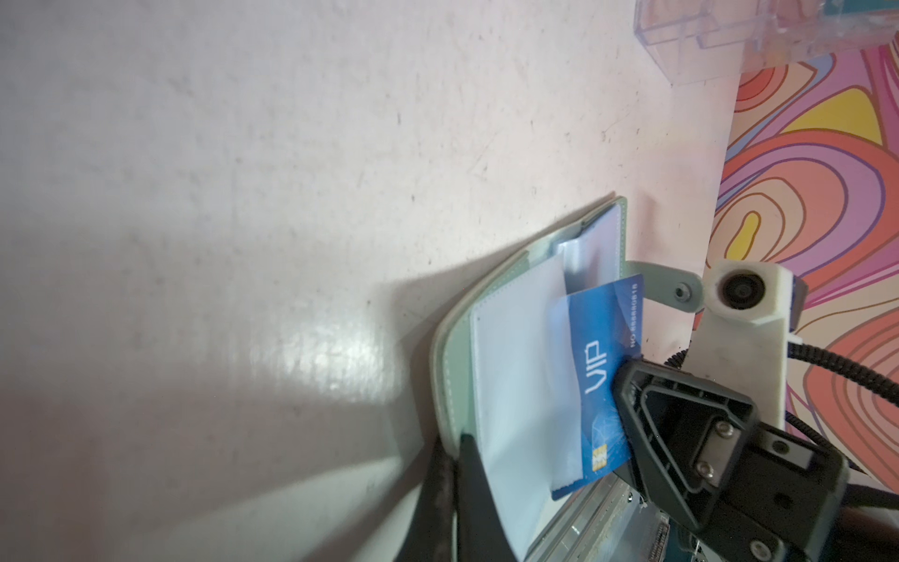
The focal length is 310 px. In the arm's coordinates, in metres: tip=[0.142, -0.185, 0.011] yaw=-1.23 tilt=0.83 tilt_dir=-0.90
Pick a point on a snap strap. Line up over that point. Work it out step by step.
Snap strap: at (675, 291)
Going straight down, the gripper lands at: (435, 447)
Error right in the image ≈ 0.155 m
Error up in the image ≈ 0.024 m
Image right, in the arm's axes = (cos(yaw), sin(yaw)) = (cos(-1.23), sin(-1.23)) = (0.334, -0.942)
Image up, in the arm's axes = (-sin(yaw), cos(yaw)) = (0.942, 0.334)
Move = error right * image right + error up * image up = 0.155 * (0.334, -0.942) + 0.024 * (0.942, 0.334) = (0.074, -0.138) m
Goal = tip + move = (0.142, -0.185) + (0.074, -0.138) = (0.216, -0.323) m
Length of the move = sqrt(0.074^2 + (-0.138)^2) = 0.157 m
Lined up before moving (within 0.02 m)? 0.157 >= 0.02, so no
